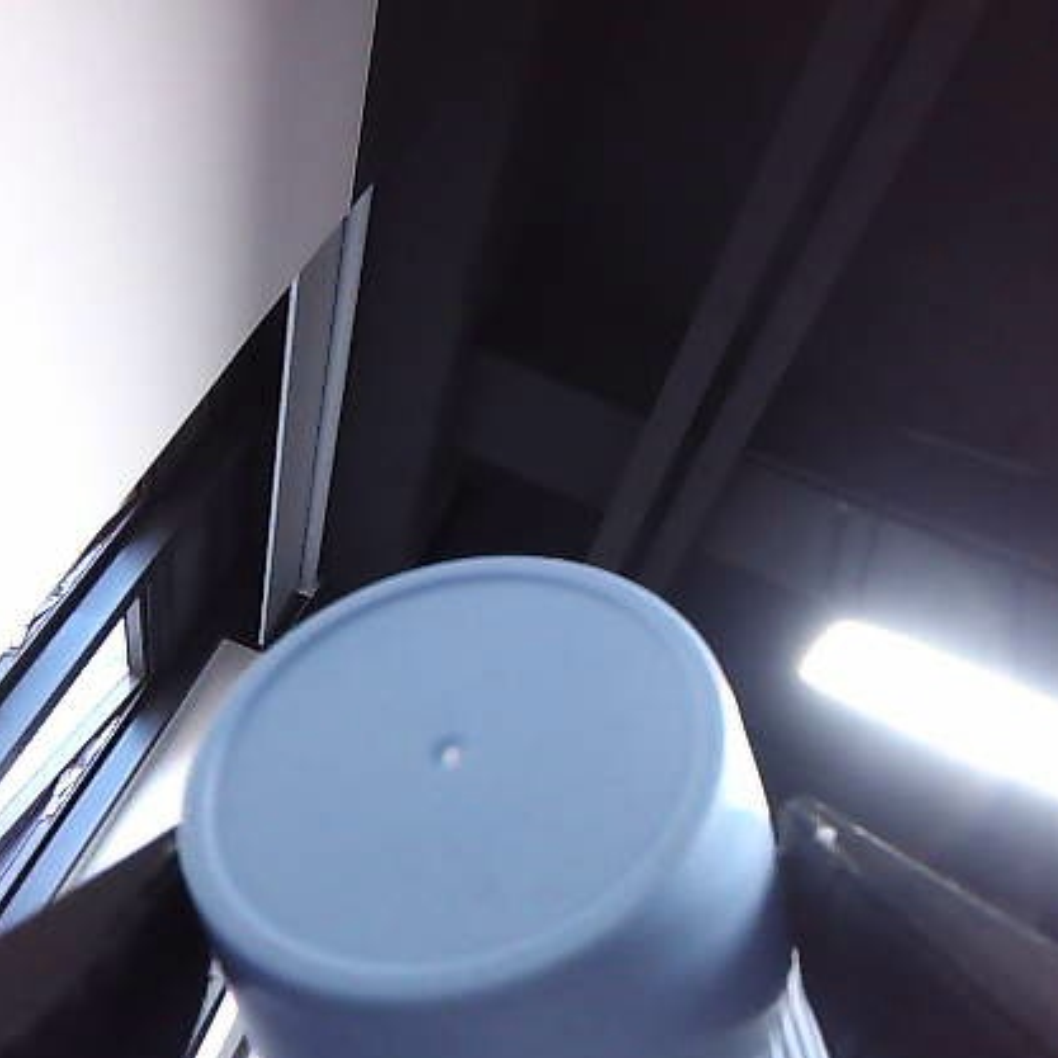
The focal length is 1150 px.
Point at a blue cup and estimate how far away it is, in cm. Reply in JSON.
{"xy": [478, 851], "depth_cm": 10.6}
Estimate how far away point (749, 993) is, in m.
0.11
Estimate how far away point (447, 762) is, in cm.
11.4
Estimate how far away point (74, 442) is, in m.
1.40
